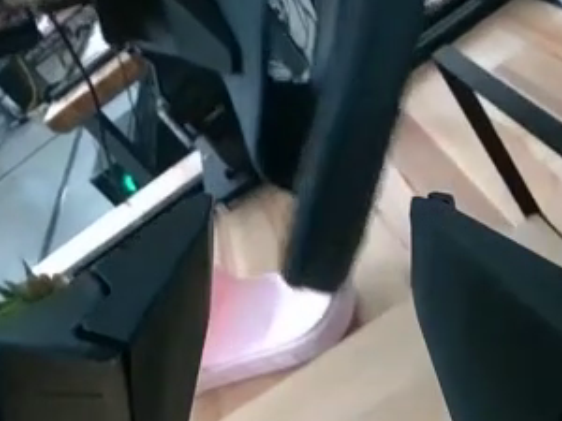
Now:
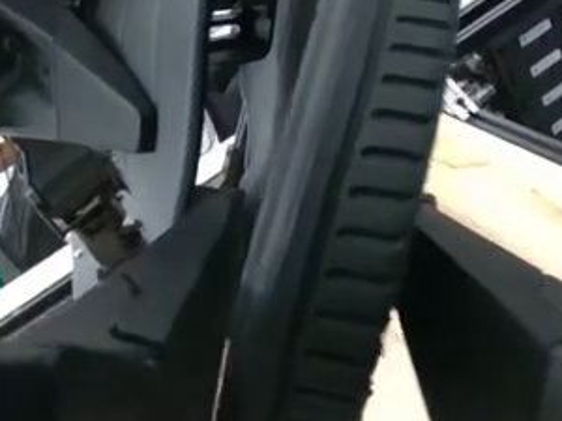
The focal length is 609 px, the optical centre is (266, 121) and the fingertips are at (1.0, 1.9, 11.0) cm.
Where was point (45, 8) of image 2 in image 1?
out of view
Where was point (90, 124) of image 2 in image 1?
[198, 51]
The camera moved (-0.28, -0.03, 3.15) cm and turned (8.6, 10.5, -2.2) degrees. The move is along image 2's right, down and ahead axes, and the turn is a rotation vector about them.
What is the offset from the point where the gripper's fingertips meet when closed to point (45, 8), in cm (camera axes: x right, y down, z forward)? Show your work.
In image 1: out of view, so can't triangulate
Depth by eye ≈ 14.4 cm
Right of the camera = (x - centre x) × depth / focal length = (45 - 266) × 14.4 / 609 = -5.2 cm
Down from the camera = (y - centre y) × depth / focal length = (8 - 121) × 14.4 / 609 = -2.7 cm
Offset = (right, down, depth) - fingertips = (-5.2, -2.7, 14.4) - (1.0, 1.9, 11.0) = (-6.2, -4.6, 3.4) cm
Between the fingers? no
